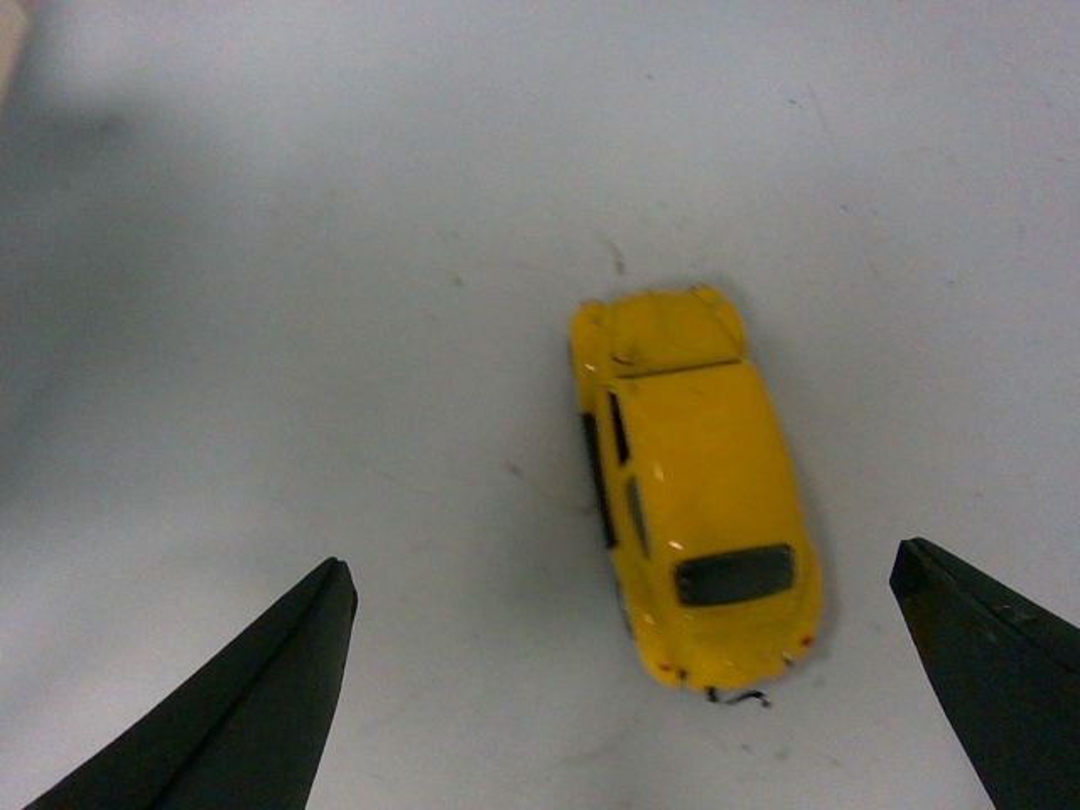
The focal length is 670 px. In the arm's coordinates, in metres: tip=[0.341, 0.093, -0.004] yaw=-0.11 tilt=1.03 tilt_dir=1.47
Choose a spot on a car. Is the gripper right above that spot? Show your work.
Car: at (714, 557)
Spot straight below the gripper: (576, 648)
Error right in the image ≈ 0.028 m
Error up in the image ≈ 0.013 m
Image right, in the arm's axes = (cos(yaw), sin(yaw)) = (cos(-0.11), sin(-0.11)) = (0.994, -0.110)
Image up, in the arm's axes = (-sin(yaw), cos(yaw)) = (0.110, 0.994)
Move = error right × image right + error up × image up = 0.028 × (0.994, -0.110) + 0.013 × (0.110, 0.994) = (0.029, 0.010) m
New position = tip + move = (0.341, 0.093) + (0.029, 0.010) = (0.370, 0.103) m
Distance to move = √(0.029² + 0.010²) = 0.031 m
Lined up (within 0.02 m)? 0.031 ≥ 0.02, so no
